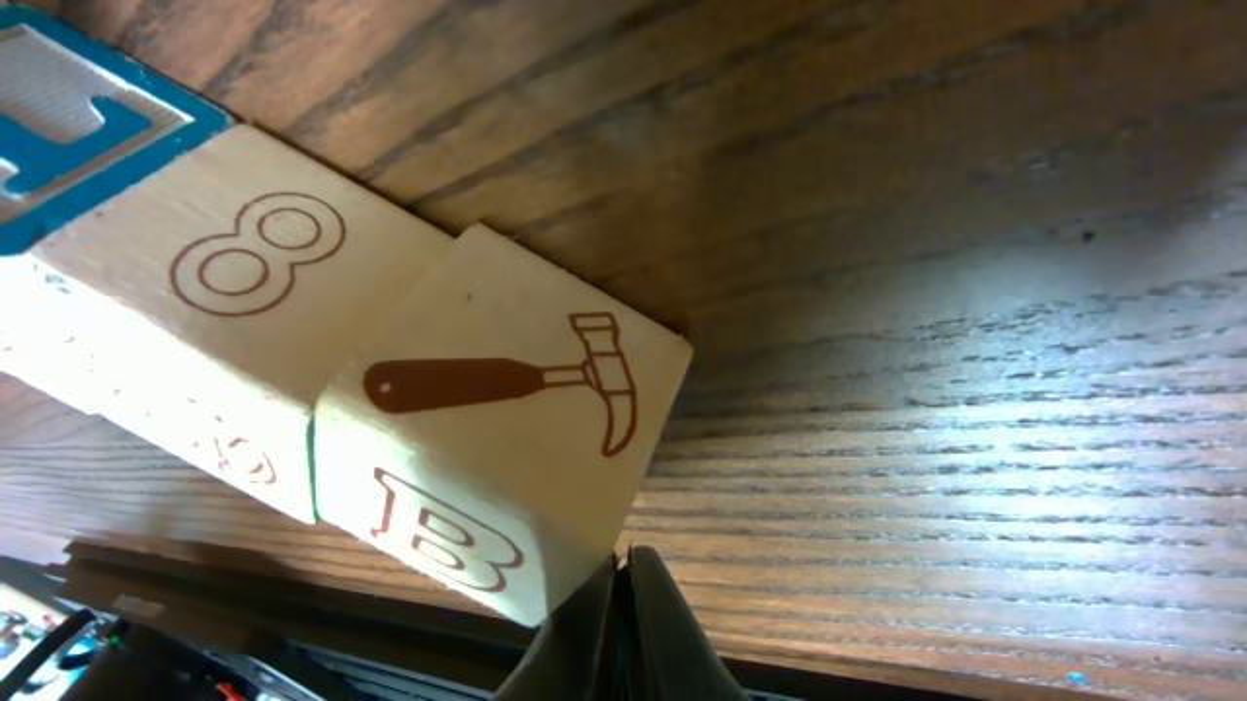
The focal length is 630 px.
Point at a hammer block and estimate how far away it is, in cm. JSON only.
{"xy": [495, 402], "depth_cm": 6.5}
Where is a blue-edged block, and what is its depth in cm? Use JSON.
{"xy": [45, 158], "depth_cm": 6.6}
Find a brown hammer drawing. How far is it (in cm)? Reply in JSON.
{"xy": [410, 386], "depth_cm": 6.4}
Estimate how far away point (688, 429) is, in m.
0.090
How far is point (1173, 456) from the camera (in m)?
0.065
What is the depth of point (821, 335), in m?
0.070
